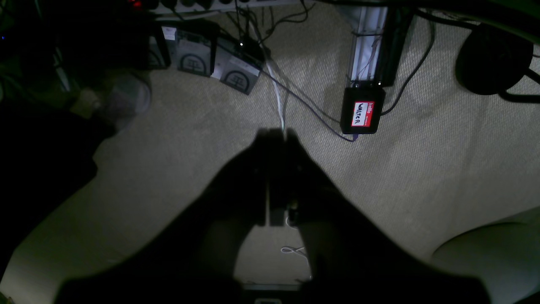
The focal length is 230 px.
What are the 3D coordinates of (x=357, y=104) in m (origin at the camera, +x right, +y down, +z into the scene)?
(0.224, -0.134, 0.611)

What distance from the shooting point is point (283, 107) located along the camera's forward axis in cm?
74.1

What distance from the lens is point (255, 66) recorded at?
0.624 m

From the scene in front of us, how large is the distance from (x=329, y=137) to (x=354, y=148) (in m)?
0.102

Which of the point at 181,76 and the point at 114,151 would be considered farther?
the point at 114,151

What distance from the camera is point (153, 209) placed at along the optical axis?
1.084 m

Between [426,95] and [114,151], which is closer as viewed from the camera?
[426,95]

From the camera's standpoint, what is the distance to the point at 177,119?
0.799 metres

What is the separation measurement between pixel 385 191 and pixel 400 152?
187 mm

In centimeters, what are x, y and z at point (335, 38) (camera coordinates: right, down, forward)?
(16.6, -31.3, 61.5)

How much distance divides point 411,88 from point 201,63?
23.89 inches

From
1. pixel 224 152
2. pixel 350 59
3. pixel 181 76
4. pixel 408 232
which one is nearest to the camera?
pixel 350 59

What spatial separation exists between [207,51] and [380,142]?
0.609 metres

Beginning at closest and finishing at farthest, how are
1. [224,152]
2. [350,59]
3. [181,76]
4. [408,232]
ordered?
[350,59] < [181,76] < [224,152] < [408,232]

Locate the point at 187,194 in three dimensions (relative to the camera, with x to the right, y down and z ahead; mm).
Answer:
(-379, 173, 1003)

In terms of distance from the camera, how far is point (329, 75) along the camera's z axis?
2.176 feet

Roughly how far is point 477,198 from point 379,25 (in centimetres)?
81.8

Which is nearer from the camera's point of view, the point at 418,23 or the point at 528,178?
the point at 418,23

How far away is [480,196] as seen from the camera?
2.903 ft

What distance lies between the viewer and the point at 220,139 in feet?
2.735

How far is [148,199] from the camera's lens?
104.9 cm

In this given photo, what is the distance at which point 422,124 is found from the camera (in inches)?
28.78

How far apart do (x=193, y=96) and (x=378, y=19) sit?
1.843ft
